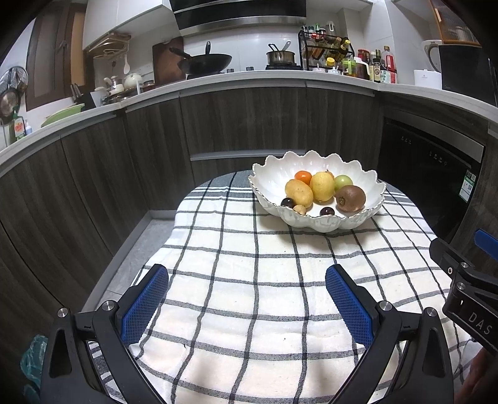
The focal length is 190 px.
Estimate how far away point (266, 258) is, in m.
0.281
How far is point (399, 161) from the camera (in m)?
0.606
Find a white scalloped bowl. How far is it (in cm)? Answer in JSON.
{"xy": [366, 186], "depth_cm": 36.2}
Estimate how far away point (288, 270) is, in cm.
25.8
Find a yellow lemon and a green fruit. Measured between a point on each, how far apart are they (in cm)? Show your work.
Yellow lemon: at (323, 186), depth ≈ 35.4 cm
Green fruit: at (344, 181), depth ≈ 36.7 cm
Offset across the image ≈ 5.8 cm
Depth offset = 36.7 - 35.4 = 1.3 cm
Distance = sqrt(offset across the image^2 + depth offset^2) = sqrt(5.8^2 + 1.3^2) = 5.9 cm
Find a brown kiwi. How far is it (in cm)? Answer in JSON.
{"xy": [350, 199], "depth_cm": 31.9}
